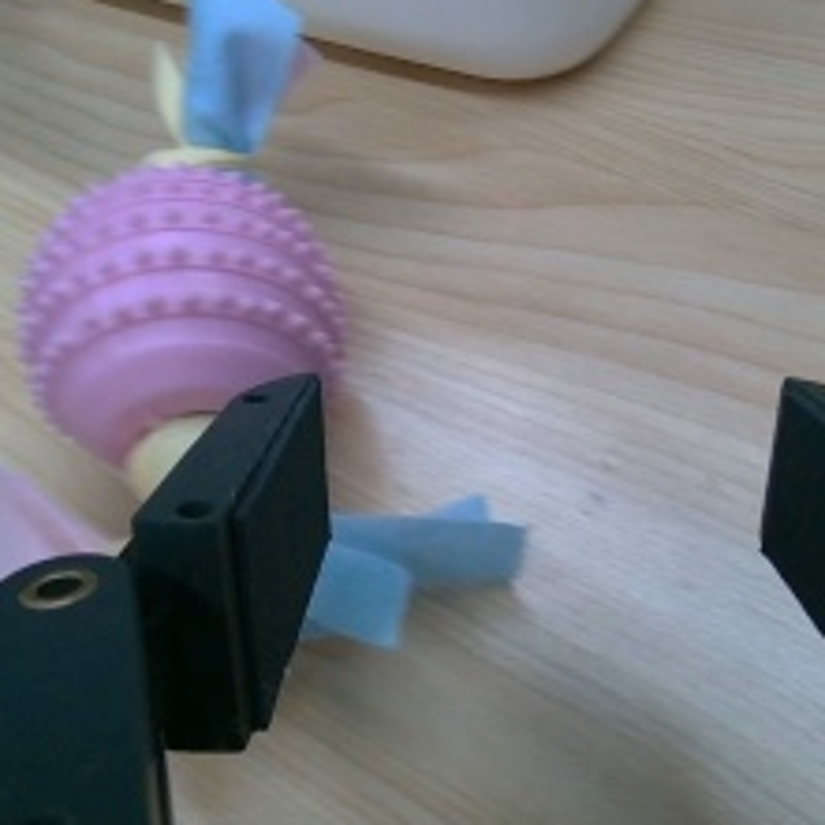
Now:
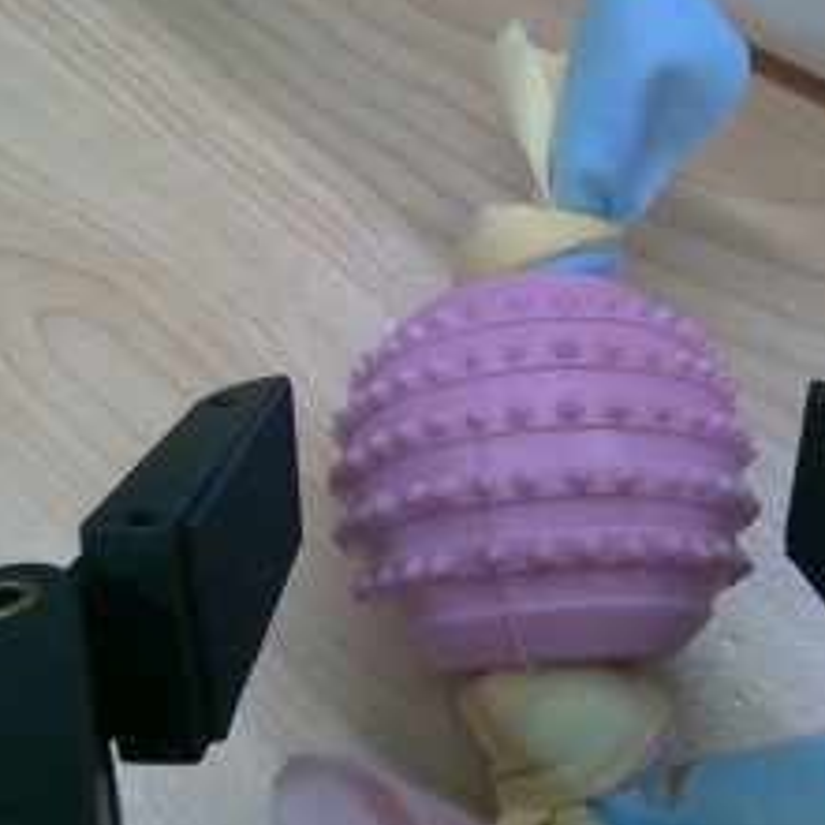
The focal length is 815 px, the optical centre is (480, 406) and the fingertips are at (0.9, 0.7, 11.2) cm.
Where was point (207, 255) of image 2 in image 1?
out of view
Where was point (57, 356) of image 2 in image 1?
out of view
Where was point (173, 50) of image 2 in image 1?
out of view
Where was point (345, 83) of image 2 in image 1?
[104, 146]
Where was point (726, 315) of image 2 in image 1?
[396, 240]
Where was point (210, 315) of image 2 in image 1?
out of view
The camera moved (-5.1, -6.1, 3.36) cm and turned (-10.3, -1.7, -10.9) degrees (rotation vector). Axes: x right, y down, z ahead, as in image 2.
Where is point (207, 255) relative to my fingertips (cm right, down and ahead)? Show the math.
In image 1: out of view, so can't triangulate
Estimated depth ≈ 16.5 cm
Right of the camera = (x - centre x) × depth / focal length = (207 - 480) × 16.5 / 815 = -5.5 cm
Down from the camera = (y - centre y) × depth / focal length = (255 - 406) × 16.5 / 815 = -3.1 cm
Offset = (right, down, depth) - fingertips = (-5.5, -3.1, 16.5) - (0.9, 0.7, 11.2) = (-6.4, -3.8, 5.3) cm
Would closing now pinch that exact spot? no
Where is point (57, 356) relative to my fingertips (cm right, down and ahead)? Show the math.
In image 1: out of view, so can't triangulate
Estimated depth ≈ 15.5 cm
Right of the camera = (x - centre x) × depth / focal length = (57 - 480) × 15.5 / 815 = -8.0 cm
Down from the camera = (y - centre y) × depth / focal length = (356 - 406) × 15.5 / 815 = -1.0 cm
Offset = (right, down, depth) - fingertips = (-8.0, -1.0, 15.5) - (0.9, 0.7, 11.2) = (-8.9, -1.7, 4.3) cm
Would closing now pinch that exact spot? no
